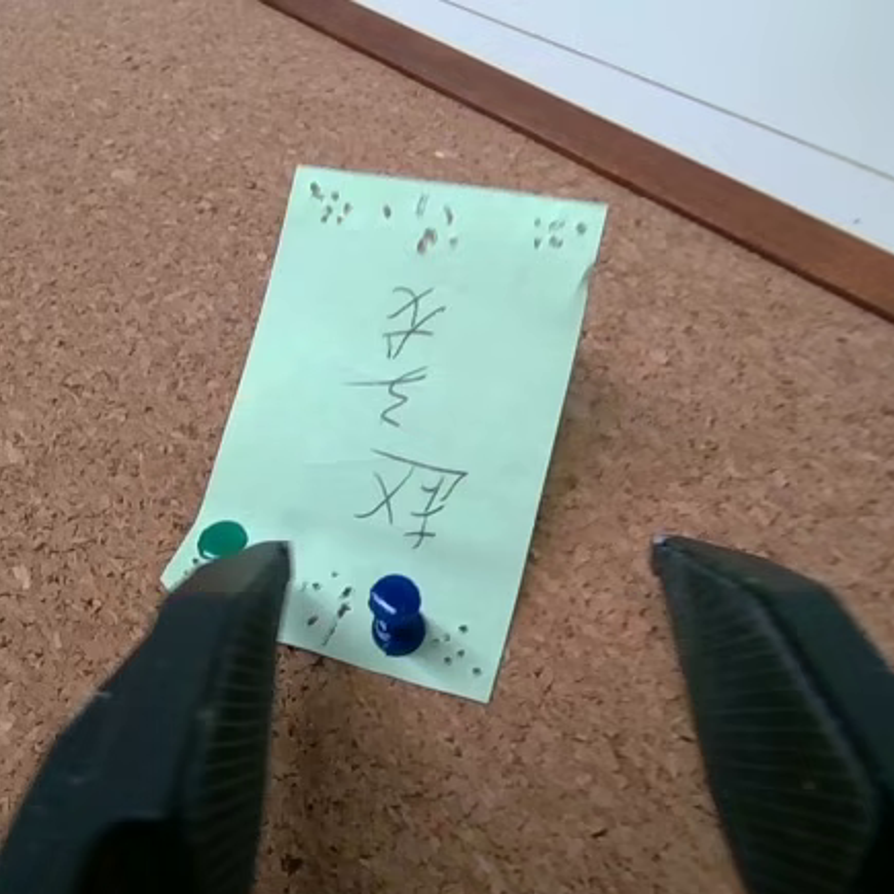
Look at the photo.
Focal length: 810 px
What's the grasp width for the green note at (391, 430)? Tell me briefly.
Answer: Just about 5.0 cm.
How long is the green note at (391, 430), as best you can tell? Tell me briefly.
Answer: Probably 7.1 cm.
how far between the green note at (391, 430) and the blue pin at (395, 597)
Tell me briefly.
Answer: Looks like 3.0 cm.
